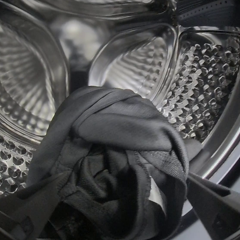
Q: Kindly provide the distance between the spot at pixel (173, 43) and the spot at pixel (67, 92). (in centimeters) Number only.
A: 28.3
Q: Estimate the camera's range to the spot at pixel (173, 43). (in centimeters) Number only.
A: 23.9
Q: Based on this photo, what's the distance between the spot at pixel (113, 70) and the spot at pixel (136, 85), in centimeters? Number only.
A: 7.6
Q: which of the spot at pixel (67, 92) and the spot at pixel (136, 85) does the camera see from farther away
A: spot at pixel (136, 85)
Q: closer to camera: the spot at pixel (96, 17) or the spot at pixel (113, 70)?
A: spot at pixel (96, 17)
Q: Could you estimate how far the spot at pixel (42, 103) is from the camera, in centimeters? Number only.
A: 19.3
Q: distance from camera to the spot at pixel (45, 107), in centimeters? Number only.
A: 19.9
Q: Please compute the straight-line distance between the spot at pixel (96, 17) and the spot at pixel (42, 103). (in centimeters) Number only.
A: 18.7
